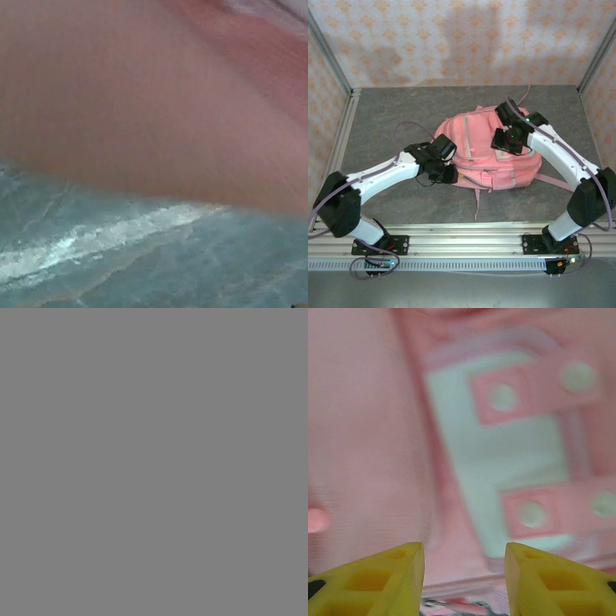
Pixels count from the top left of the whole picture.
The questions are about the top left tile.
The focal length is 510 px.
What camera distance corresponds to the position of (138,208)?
6.81 inches

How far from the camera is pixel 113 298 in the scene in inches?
7.11

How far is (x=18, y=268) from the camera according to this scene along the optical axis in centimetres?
17.2

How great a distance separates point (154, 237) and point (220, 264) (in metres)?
0.027

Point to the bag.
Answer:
(101, 26)

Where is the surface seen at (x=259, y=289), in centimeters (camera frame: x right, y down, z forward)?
(4.0, 5.1, 19.0)

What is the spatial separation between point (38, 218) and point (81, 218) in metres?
0.013

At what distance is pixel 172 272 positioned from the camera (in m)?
0.182

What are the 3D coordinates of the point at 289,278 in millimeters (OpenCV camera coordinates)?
(52, 48, 191)

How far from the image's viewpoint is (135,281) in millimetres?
180

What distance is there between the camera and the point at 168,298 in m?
0.184

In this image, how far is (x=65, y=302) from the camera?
0.584 ft

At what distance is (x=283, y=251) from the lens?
18.7 centimetres
